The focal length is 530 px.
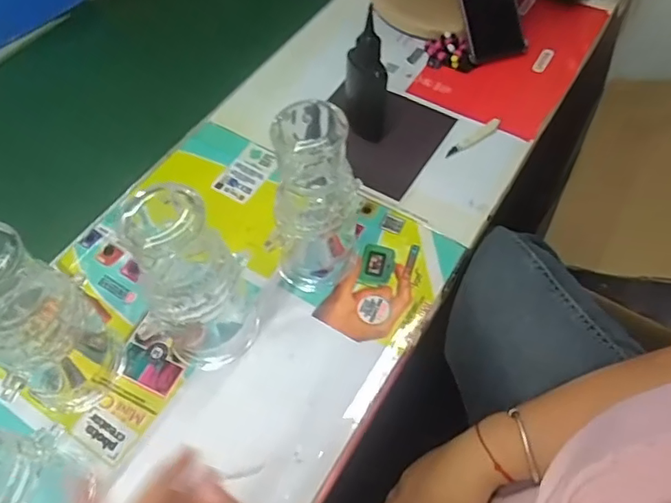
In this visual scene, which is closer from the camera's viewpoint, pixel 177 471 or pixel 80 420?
pixel 177 471

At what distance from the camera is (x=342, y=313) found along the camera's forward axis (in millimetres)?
484

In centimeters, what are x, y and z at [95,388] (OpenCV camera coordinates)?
(-20.2, 11.6, 44.6)

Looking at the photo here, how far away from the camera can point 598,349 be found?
0.475 meters

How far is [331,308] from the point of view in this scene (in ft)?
1.599

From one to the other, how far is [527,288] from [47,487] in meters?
0.439

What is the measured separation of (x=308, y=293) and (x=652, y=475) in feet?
1.005

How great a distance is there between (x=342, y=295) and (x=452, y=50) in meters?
0.367

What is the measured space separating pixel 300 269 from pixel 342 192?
0.096 m

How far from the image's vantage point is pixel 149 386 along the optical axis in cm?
44.9

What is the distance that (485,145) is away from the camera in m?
0.584

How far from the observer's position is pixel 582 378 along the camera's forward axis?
0.458 m

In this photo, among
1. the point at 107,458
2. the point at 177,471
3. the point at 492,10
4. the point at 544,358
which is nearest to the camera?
the point at 177,471

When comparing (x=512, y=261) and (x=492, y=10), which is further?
(x=492, y=10)

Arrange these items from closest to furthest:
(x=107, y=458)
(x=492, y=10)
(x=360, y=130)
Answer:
1. (x=107, y=458)
2. (x=360, y=130)
3. (x=492, y=10)

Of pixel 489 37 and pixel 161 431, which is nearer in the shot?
pixel 161 431

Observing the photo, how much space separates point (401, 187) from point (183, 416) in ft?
1.005

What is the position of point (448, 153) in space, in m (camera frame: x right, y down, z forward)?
(0.124, -0.108, 0.582)

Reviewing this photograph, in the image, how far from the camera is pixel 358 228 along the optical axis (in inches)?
20.81

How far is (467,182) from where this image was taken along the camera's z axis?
0.557 m

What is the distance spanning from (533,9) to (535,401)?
0.544 meters

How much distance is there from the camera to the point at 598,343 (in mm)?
478

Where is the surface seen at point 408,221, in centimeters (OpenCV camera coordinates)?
(7.3, -3.0, 53.2)
